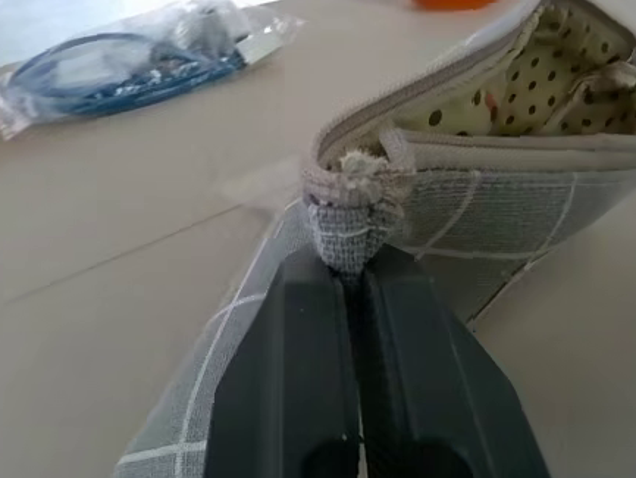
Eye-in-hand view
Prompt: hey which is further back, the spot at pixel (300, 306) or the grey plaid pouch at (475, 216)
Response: the grey plaid pouch at (475, 216)

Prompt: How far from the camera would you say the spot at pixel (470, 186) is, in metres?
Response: about 0.103 meters

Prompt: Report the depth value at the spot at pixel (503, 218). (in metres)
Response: about 0.117 meters

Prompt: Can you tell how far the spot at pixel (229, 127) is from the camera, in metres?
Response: about 0.391 meters

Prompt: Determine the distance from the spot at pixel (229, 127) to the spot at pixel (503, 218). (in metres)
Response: about 0.300 meters

